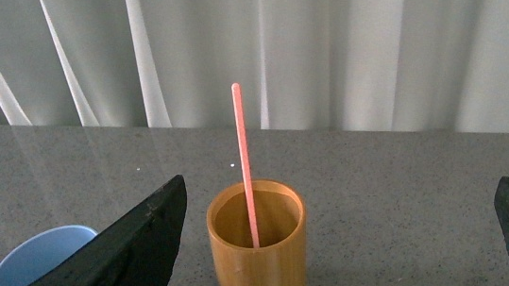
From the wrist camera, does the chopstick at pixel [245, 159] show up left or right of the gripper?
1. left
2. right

1.

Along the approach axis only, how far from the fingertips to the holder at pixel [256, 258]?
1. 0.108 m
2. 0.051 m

1.

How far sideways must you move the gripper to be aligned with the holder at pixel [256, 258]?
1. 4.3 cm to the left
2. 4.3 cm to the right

1.

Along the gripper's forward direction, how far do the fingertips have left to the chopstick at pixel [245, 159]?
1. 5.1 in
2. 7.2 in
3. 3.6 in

2.

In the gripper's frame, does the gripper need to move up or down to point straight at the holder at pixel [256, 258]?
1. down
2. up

1.

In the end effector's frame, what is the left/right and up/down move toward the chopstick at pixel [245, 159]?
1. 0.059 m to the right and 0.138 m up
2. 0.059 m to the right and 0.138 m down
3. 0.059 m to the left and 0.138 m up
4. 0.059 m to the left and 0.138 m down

4.

